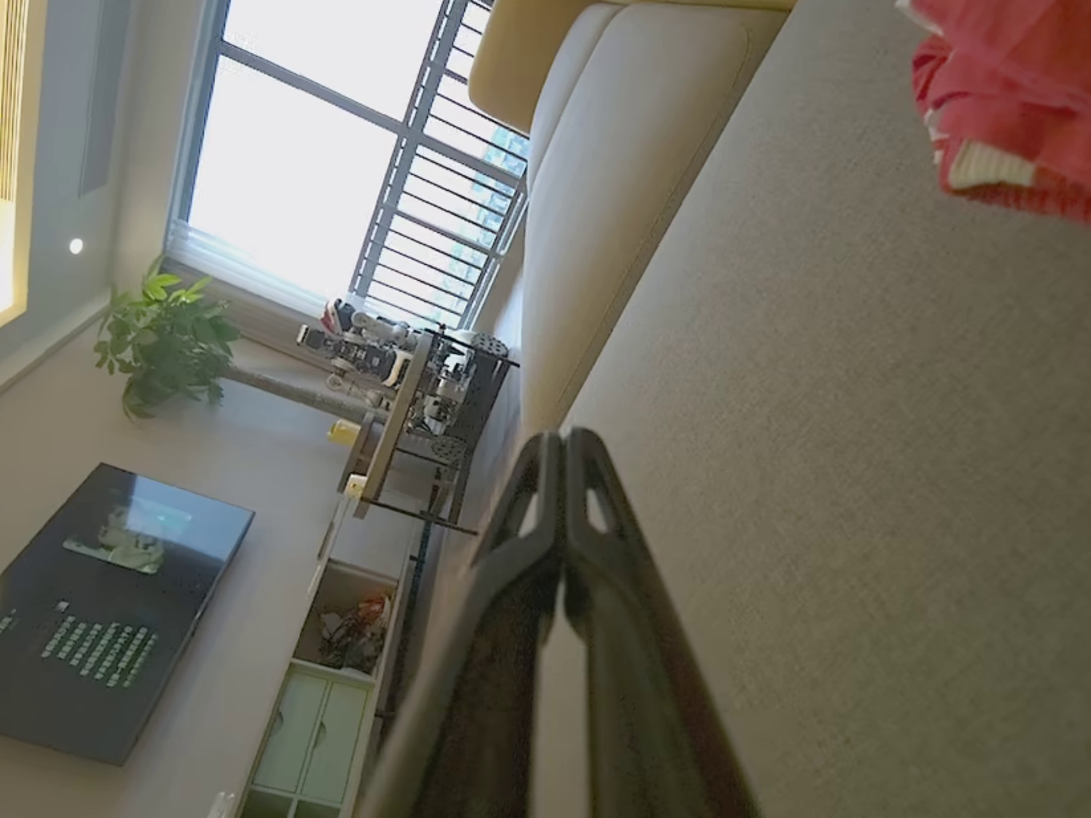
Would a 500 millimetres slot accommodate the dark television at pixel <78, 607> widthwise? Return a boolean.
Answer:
False
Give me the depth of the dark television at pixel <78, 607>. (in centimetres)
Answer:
250 centimetres
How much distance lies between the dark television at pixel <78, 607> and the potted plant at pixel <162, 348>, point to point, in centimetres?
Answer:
149 centimetres
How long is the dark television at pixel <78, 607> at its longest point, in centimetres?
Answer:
121 centimetres
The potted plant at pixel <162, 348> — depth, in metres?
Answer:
3.50 metres
